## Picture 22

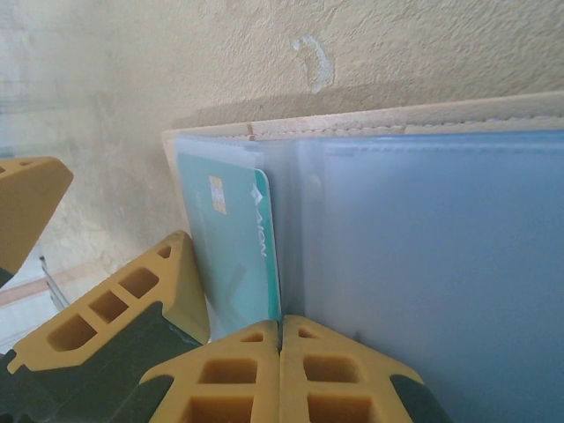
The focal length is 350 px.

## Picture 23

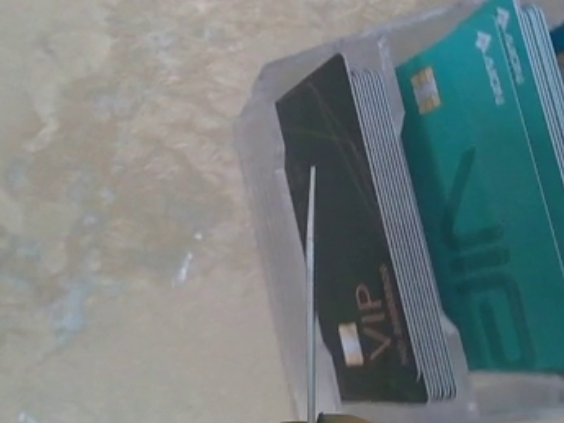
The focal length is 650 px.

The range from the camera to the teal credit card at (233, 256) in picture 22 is 10.7 cm.
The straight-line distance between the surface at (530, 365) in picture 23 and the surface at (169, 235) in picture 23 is 12.4 cm.
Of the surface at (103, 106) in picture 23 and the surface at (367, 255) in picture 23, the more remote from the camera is the surface at (103, 106) in picture 23.
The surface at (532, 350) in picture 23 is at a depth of 15.0 cm.
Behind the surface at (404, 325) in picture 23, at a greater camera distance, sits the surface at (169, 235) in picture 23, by 6.7 cm.
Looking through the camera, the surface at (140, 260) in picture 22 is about 11.9 cm away.
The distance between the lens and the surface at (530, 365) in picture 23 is 15.1 cm.
